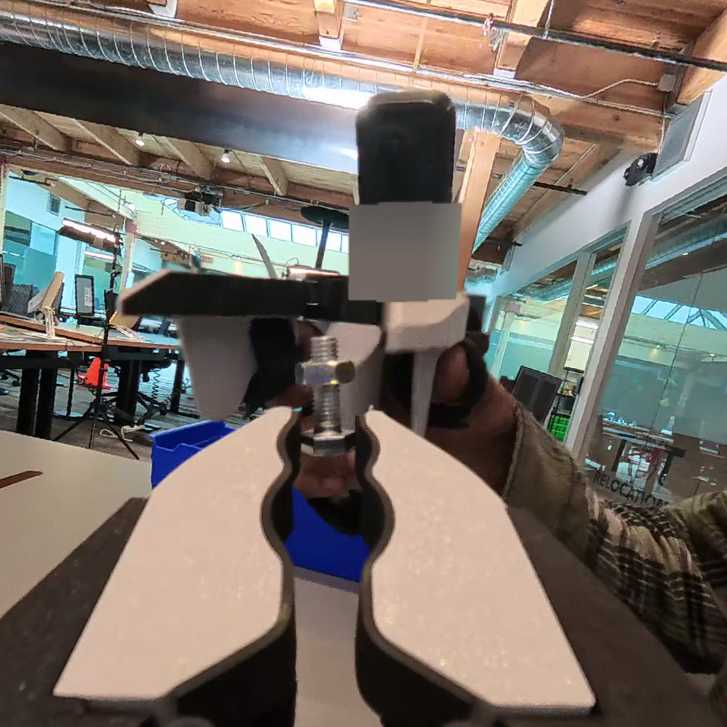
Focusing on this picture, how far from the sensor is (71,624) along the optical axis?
0.06m

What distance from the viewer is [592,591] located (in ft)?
0.25

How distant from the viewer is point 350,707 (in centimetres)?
30.9

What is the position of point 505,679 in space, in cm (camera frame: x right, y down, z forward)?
(1.8, 4.0, 6.1)

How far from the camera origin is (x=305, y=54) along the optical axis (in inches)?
154.69

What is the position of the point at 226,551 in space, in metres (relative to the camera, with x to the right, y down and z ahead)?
(-0.022, 0.030, 0.078)

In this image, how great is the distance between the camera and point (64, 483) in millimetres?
611

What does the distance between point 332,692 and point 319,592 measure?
14.8 centimetres

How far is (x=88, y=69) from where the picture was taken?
4481mm

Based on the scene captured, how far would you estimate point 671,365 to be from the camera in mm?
3976

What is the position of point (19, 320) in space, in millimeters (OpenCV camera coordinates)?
(-2118, -227, 3179)

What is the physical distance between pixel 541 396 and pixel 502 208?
11.373 feet

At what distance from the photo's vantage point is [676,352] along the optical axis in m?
4.00

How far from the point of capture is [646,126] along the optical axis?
4.11m
